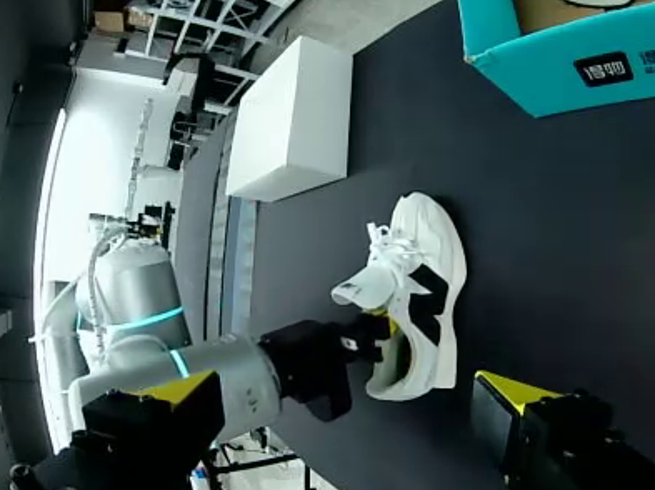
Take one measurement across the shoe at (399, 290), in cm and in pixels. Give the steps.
True size ≈ 27.1 cm
Endpoints: (399, 200), (399, 399)
Apparent size = 399 − 200 = 199 px
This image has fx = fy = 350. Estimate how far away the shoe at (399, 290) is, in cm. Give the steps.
Depth = focal length × true size ÷ apparent size = 350 × 27.1 ÷ 199 = 47.7 cm
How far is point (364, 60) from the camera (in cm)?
69.5
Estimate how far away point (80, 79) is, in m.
3.44
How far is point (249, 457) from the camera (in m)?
3.12
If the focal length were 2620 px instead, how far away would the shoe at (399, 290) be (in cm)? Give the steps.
Depth = focal length × true size ÷ apparent size = 2620 × 27.1 ÷ 199 = 356.8 cm
